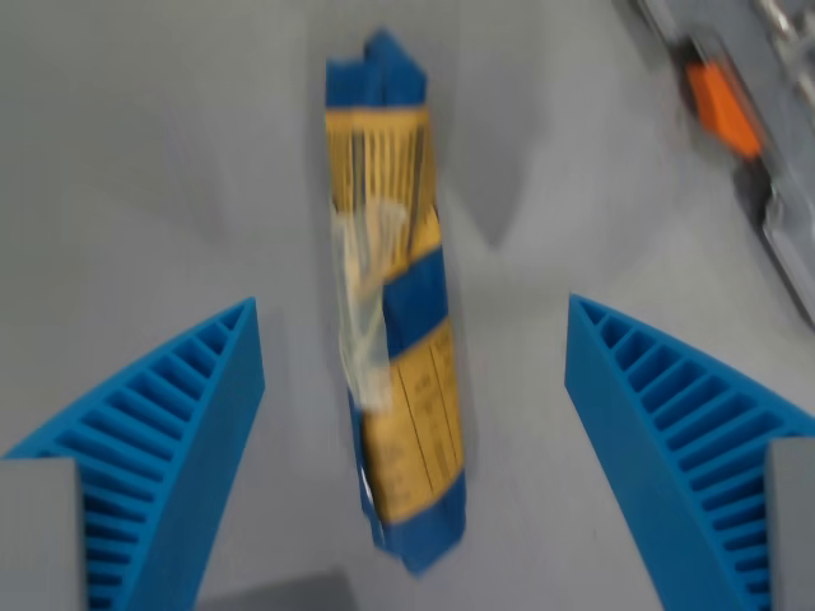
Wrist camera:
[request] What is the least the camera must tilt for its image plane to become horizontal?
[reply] 21 degrees
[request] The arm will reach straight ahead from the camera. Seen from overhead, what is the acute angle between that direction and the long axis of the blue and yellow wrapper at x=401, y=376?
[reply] 7 degrees
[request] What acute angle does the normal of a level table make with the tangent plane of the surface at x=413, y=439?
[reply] 50 degrees
